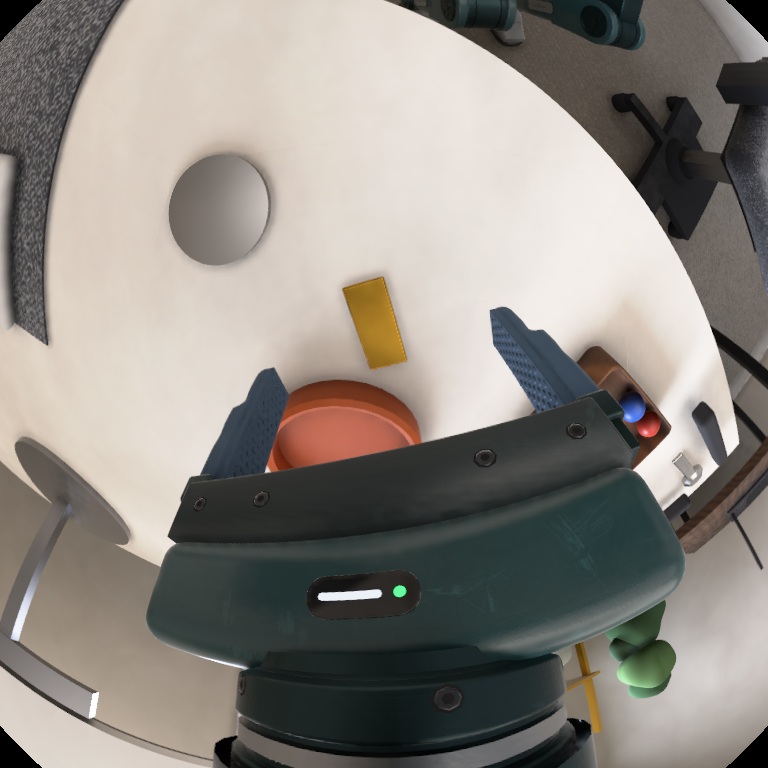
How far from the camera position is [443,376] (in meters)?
0.216

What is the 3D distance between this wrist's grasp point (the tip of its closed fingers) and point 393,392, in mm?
74

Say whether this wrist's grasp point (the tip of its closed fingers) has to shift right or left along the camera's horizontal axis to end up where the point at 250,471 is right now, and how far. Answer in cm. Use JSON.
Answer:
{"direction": "left", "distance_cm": 5.1}

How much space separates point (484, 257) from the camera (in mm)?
168

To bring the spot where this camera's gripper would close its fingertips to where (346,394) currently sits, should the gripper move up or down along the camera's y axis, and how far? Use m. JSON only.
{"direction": "down", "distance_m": 0.021}

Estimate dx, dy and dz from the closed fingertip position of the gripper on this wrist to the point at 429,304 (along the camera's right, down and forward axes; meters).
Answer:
(0.029, -0.034, 0.033)

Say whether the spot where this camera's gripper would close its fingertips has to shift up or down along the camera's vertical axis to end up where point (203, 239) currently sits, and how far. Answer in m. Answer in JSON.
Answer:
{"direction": "up", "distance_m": 0.071}

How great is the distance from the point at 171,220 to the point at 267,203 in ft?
0.215

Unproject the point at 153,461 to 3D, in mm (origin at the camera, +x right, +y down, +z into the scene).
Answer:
(-254, 85, 268)

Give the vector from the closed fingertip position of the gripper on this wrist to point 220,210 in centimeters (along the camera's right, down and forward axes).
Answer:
(-9.3, -8.4, -1.1)

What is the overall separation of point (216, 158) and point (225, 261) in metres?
0.064

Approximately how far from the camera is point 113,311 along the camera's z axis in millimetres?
172

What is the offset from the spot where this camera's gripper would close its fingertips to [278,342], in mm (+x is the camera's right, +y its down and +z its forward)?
(-69, -13, 45)

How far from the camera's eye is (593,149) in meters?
0.122

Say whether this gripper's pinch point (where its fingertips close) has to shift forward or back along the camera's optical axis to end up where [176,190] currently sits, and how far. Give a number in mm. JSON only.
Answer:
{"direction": "back", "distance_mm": 23}

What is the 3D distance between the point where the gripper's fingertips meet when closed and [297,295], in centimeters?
7.1

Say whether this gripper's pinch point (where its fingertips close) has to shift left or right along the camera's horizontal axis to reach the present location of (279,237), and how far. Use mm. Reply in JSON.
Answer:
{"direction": "left", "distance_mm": 59}

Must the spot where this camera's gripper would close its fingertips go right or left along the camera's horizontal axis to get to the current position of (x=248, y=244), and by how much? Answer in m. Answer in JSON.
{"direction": "left", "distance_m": 0.077}

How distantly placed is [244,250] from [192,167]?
0.064 metres

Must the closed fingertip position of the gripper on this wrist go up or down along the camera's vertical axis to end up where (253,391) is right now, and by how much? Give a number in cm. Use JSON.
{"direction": "down", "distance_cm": 1.8}
